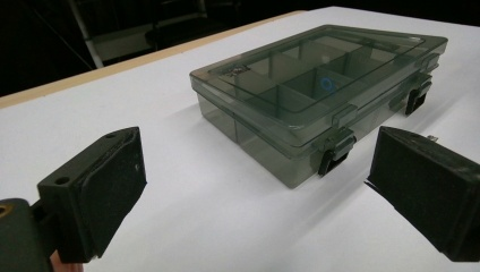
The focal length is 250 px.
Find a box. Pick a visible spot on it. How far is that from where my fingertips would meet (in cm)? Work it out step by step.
Where the fingertips would meet: pixel (261, 140), depth ≈ 11.2 cm
Box: pixel (339, 78), depth ≈ 21.1 cm
Ahead = object depth - fingertip depth = 21.1 - 11.2 = 9.9 cm
Right of the fingertips ≈ 7.5 cm
Down from the fingertips ≈ -5.1 cm
Distance = sqrt(ahead^2 + right^2 + down^2) = sqrt(9.9^2 + 7.5^2 + (-5.1)^2) = 13.4 cm
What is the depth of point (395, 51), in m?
0.252
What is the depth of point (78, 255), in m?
0.061
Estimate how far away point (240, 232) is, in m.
0.153
